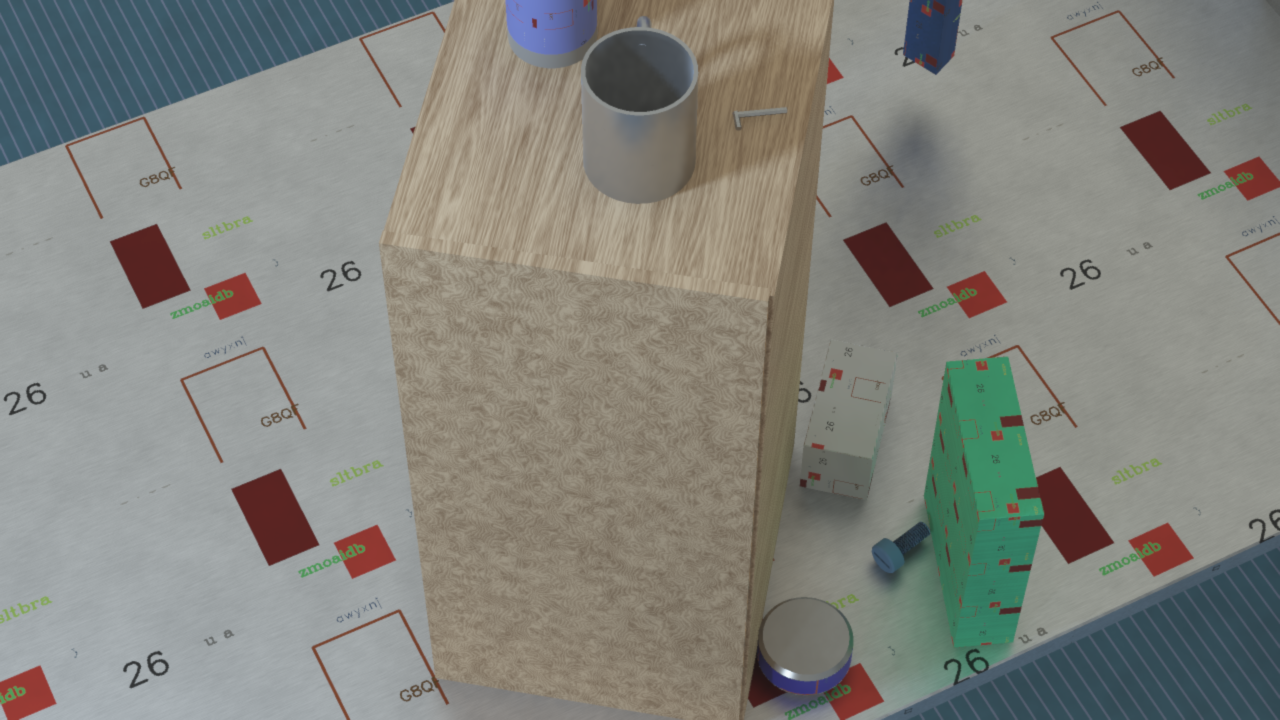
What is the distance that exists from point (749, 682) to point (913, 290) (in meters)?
0.48

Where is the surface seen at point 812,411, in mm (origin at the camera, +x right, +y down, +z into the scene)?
(160, 48, 2418)

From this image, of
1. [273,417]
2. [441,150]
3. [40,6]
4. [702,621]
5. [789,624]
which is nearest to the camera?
[441,150]

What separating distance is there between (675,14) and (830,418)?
0.58m

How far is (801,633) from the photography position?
2323 mm

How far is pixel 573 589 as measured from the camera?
7.093 ft

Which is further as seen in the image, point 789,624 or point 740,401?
point 789,624

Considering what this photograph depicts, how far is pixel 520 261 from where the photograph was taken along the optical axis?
1.81 m

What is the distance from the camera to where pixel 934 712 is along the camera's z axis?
121.15 inches

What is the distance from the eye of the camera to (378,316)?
2.57 meters

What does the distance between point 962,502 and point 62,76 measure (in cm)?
184.4

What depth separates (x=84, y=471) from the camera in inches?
96.96

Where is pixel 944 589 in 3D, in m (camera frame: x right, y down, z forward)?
(0.277, 0.209, 2.376)

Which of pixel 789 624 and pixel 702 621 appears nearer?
pixel 702 621

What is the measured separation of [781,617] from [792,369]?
250 mm

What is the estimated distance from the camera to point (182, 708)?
7.607 ft

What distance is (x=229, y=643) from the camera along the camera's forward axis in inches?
92.78
